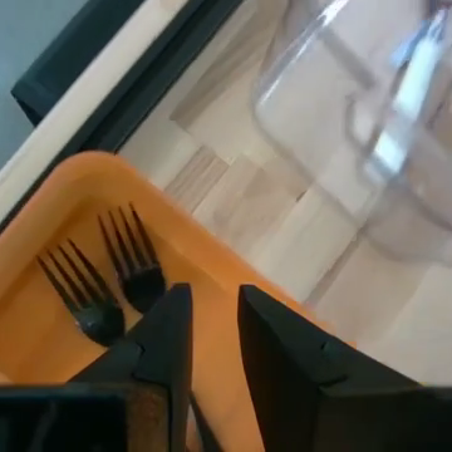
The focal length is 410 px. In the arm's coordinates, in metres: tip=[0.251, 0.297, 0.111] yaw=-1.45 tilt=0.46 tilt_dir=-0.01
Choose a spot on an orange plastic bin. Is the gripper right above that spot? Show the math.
Orange plastic bin: pixel (14, 319)
Where the gripper would land: (185, 286)
Offset right in the image ~ -0.090 m
Offset up in the image ~ -0.016 m
Image right, in the arm's axes = (cos(yaw), sin(yaw)) = (cos(-1.45), sin(-1.45)) = (0.121, -0.993)
Image up, in the arm's axes = (-sin(yaw), cos(yaw)) = (0.993, 0.121)
Move = offset right * image right + offset up * image up = -0.090 * (0.121, -0.993) + (-0.016) * (0.993, 0.121) = (-0.027, 0.087) m
Goal = tip + move = (0.251, 0.297) + (-0.027, 0.087) = (0.224, 0.384) m
Length of the move = sqrt((-0.027)**2 + 0.087**2) = 0.091 m
Lined up (within 0.02 m)? 0.091 >= 0.02, so no
